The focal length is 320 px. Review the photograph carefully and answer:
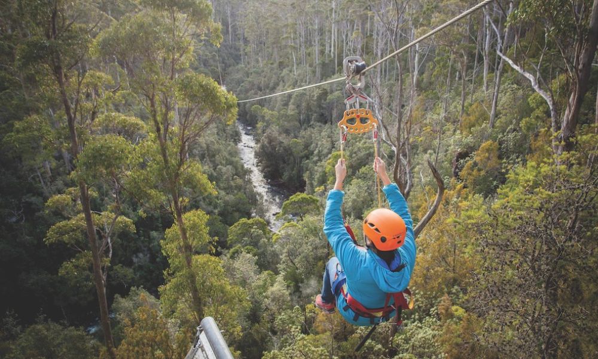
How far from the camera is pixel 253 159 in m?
35.8

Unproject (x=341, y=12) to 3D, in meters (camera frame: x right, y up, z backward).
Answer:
(4.78, 18.60, -35.28)

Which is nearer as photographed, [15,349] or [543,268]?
[543,268]

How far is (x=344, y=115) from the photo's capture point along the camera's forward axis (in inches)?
142

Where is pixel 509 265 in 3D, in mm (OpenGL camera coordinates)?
(3268, -1343, -4910)

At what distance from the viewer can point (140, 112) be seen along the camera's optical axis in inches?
907

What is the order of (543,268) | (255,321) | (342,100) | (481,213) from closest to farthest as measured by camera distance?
(543,268) → (481,213) → (255,321) → (342,100)

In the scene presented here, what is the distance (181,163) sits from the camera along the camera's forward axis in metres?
6.71

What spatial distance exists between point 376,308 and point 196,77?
5413mm

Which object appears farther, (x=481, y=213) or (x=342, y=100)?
(x=342, y=100)

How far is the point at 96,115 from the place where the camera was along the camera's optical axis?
771 centimetres

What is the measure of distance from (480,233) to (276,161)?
89.1ft

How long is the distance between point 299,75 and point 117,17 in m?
20.4

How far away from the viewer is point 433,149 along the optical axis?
17422mm

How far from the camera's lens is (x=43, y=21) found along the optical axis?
19.7 ft

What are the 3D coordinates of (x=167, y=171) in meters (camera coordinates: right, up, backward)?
(-2.72, 0.17, -6.52)

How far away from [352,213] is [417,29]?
969 centimetres

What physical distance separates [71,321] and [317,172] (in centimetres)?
1815

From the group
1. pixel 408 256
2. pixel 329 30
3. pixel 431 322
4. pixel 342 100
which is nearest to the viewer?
pixel 408 256

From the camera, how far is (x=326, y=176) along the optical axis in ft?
81.9

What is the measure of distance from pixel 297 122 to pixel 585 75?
1161 inches

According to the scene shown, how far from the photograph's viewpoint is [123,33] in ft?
18.8

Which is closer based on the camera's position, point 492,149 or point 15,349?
point 15,349
